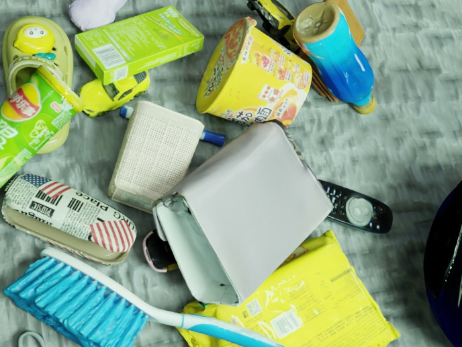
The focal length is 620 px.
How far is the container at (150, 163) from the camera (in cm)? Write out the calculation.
Edges: (169, 109), (132, 207)
Actual size ≈ 13.0 cm
Size in pixels = √((169 - 132)² + (207 - 109)²) = 105 px
Distance from the camera = focal length × actual size / size in pixels = 620 × 13.0 / 105 = 76.8 cm
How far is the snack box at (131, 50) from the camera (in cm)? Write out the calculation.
Edges: (85, 61), (193, 25)
Actual size ≈ 15.4 cm
Size in pixels = √((193 - 85)² + (61 - 25)²) = 114 px
Distance from the camera = focal length × actual size / size in pixels = 620 × 15.4 / 114 = 83.8 cm
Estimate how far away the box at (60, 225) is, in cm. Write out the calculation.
Edges: (5, 190), (132, 245)
Actual size ≈ 16.3 cm
Size in pixels = √((132 - 5)² + (245 - 190)²) = 138 px
Distance from the camera = focal length × actual size / size in pixels = 620 × 16.3 / 138 = 73.2 cm
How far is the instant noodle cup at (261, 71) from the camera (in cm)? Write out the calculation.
Edges: (249, 16), (201, 113)
Actual size ≈ 14.3 cm
Size in pixels = √((249 - 201)² + (113 - 16)²) = 108 px
Distance from the camera = focal length × actual size / size in pixels = 620 × 14.3 / 108 = 82.1 cm
